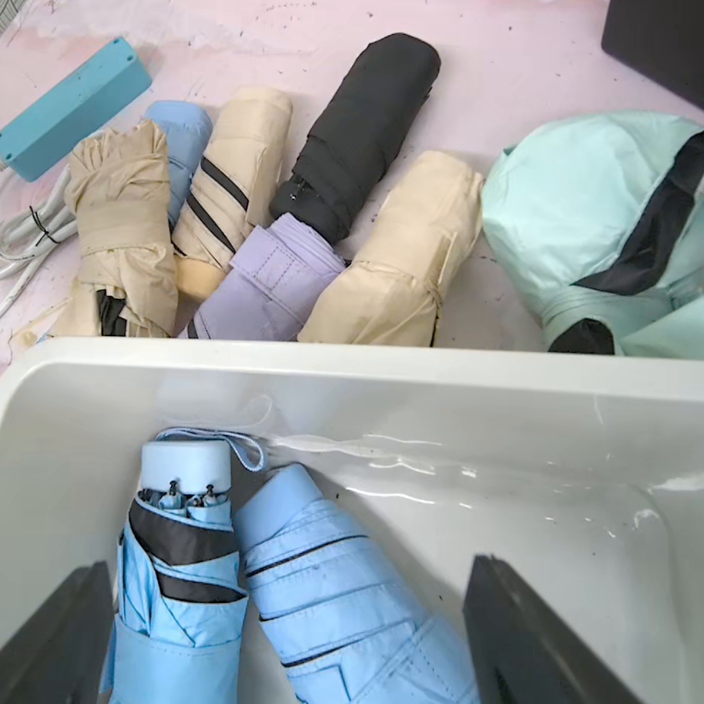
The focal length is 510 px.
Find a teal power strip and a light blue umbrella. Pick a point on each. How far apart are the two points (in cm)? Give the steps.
Teal power strip: at (109, 79), depth ≈ 48.9 cm
Light blue umbrella: at (170, 678), depth ≈ 23.0 cm
Gap across the image ≈ 37.4 cm
Depth gap = 48.9 - 23.0 = 25.9 cm
Distance = √(gap across the image² + depth gap²) = √(37.4² + 25.9²) = 45.5 cm
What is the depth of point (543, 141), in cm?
27.0
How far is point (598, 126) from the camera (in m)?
0.256
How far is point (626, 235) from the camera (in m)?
0.243
